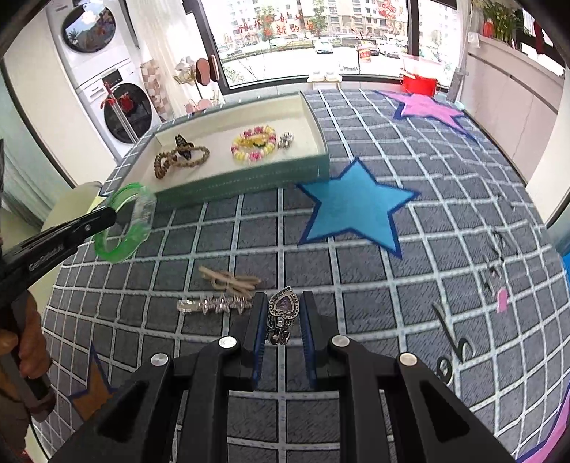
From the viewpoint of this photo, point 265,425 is 11 cm away.
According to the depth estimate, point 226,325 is 16 cm from the camera.
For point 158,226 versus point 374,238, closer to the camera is point 374,238.
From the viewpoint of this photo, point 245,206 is 23 cm away.
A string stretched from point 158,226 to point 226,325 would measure 15 cm.
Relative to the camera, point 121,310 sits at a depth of 18 cm.
